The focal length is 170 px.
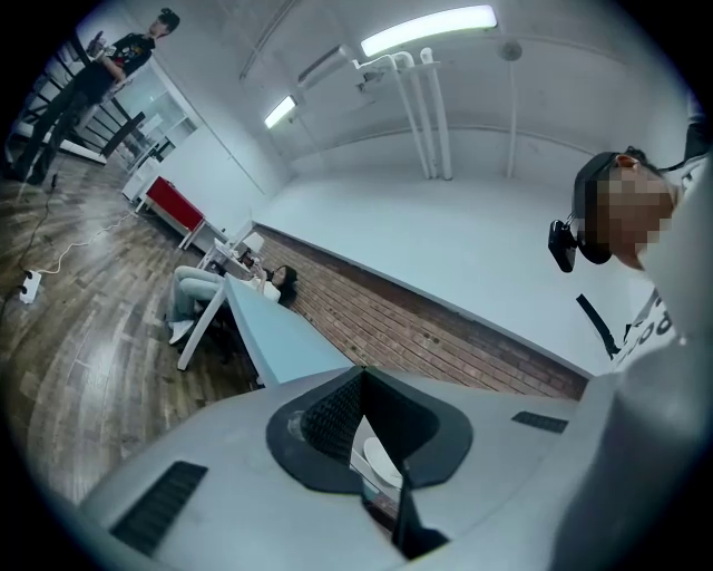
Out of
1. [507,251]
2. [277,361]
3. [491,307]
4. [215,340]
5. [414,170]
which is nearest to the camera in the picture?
[277,361]

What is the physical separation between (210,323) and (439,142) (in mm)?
2785

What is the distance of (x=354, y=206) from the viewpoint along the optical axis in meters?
1.948

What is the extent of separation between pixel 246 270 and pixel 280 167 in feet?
12.245

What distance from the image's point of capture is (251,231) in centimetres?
363.9

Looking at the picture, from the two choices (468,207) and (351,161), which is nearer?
(468,207)

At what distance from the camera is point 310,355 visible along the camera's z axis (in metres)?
0.721

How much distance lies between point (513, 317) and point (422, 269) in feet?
2.178

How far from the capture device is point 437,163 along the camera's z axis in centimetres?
151.9

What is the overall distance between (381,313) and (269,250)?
7.537ft

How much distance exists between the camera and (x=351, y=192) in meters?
2.195

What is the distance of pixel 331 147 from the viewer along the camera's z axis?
2545 mm

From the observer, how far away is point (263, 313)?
77.7cm

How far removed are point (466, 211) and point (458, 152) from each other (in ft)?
2.923

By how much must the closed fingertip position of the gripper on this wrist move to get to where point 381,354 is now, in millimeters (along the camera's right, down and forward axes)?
(142, 427, 1012)

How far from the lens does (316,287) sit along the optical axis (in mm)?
1697

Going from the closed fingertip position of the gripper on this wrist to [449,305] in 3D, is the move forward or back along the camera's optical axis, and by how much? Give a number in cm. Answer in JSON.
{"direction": "forward", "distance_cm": 89.6}

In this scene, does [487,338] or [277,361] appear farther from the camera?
[487,338]

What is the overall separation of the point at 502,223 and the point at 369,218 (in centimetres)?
125.0

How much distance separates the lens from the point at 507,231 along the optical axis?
102.1 cm

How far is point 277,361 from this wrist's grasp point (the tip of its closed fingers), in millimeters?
477

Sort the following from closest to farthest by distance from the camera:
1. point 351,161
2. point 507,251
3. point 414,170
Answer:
point 507,251, point 414,170, point 351,161

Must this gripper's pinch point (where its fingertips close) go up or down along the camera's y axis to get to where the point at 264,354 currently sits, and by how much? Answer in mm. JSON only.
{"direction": "down", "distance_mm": 155}

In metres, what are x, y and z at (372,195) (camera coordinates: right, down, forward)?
(0.155, -1.109, 1.937)

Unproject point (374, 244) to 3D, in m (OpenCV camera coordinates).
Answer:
(0.133, -0.363, 1.481)

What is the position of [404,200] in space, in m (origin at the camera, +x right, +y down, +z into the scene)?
(0.478, -0.909, 1.655)

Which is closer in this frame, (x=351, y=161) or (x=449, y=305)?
(x=449, y=305)
